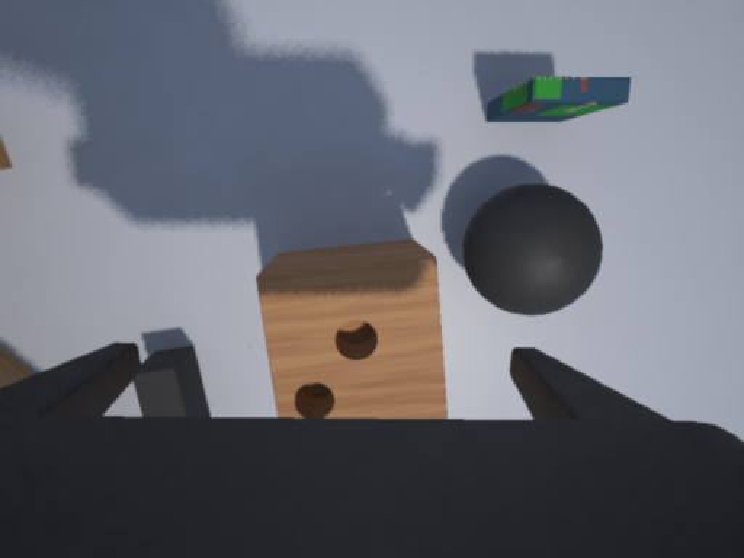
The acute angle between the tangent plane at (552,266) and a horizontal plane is 8 deg.
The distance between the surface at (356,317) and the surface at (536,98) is 10.0 centimetres.
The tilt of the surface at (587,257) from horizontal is 28 deg.
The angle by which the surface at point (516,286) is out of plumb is 52 deg.
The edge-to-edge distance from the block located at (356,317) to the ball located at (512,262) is 1.7 centimetres.
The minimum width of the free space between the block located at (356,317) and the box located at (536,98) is 6.3 centimetres.
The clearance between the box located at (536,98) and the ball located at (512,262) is 2.8 centimetres.
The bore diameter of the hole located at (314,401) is 1.6 centimetres.
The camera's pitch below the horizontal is 78 deg.
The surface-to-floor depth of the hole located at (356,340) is 1.7 centimetres.
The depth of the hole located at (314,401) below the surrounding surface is 1.8 centimetres.
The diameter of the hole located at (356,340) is 1.6 centimetres.
